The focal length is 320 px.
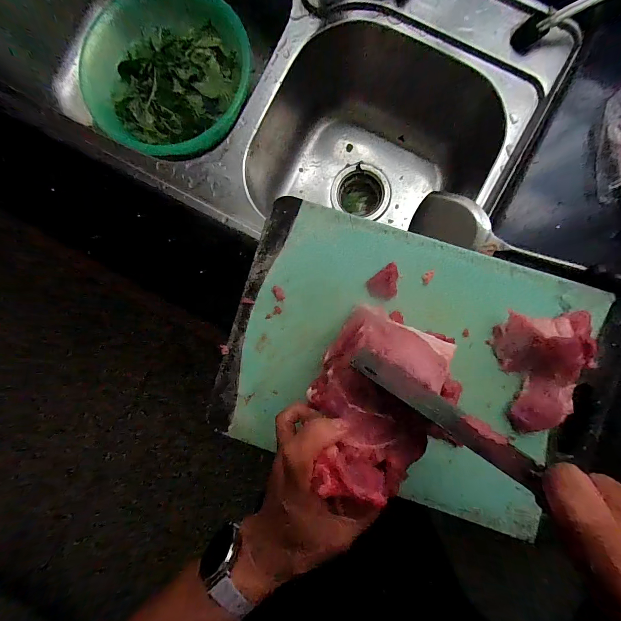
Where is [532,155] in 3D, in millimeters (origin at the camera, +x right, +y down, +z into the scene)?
(270, -189, 384)

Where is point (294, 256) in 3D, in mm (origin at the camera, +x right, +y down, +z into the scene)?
(-19, -65, 378)

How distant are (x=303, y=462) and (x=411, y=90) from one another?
604 mm

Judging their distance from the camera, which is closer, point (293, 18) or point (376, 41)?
point (293, 18)

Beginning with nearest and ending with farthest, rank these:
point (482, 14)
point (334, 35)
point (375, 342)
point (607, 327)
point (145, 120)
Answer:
point (375, 342) → point (607, 327) → point (482, 14) → point (334, 35) → point (145, 120)

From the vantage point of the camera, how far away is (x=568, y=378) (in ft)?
1.110

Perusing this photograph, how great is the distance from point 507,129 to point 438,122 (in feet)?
0.538

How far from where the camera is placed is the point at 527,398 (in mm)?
355

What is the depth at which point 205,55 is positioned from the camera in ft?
1.882

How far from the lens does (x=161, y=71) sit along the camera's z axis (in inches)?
22.52

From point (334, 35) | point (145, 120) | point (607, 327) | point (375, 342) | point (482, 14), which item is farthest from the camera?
point (145, 120)

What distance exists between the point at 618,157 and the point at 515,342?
0.238 meters

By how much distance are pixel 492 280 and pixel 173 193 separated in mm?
412

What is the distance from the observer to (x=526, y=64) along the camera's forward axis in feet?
1.318

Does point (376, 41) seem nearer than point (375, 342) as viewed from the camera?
No

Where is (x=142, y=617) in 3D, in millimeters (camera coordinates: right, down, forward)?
(-143, 261, 267)

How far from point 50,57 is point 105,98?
120 mm

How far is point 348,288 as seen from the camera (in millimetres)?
389

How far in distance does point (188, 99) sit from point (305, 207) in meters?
0.393

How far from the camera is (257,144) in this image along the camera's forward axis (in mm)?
461

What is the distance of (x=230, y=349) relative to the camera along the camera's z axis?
385 mm

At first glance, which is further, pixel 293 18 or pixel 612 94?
pixel 293 18

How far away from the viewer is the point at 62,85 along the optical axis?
0.586 m
